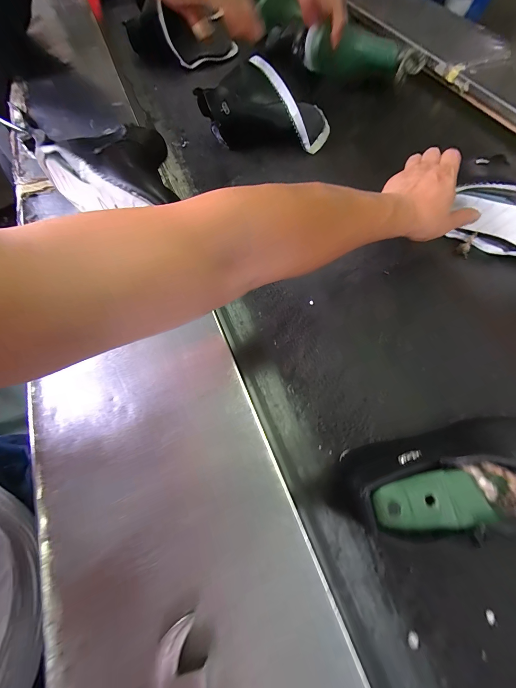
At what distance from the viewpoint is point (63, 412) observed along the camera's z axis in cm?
29.5

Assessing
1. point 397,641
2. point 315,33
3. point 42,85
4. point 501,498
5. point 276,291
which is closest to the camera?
point 501,498

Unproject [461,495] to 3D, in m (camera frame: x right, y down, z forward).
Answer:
(0.140, 0.104, 0.186)

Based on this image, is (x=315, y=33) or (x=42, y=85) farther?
(x=42, y=85)

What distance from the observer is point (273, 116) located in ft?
1.513

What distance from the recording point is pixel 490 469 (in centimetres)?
18.5

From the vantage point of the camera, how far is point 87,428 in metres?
0.289

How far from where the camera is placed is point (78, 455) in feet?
0.910

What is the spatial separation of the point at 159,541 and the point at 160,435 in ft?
0.305

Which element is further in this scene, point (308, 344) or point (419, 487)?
point (308, 344)

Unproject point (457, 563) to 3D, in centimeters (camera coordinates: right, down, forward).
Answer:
(19.2, 21.0, 25.9)

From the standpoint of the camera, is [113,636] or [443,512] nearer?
[443,512]

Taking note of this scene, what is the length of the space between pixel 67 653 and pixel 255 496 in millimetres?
185

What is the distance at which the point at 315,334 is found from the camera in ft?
1.219

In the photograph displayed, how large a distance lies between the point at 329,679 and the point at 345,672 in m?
0.013

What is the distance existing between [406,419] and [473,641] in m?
0.190

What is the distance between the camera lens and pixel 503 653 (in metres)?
0.234

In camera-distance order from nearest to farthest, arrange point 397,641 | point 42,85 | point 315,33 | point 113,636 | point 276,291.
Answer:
point 113,636 → point 397,641 → point 276,291 → point 315,33 → point 42,85

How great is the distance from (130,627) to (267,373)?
257 millimetres

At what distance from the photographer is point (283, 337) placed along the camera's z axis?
1.209 ft

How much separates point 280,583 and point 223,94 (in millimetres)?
692

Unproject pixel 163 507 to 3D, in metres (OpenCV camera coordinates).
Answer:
(-0.091, 0.157, 0.260)

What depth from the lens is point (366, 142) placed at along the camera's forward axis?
0.666 metres
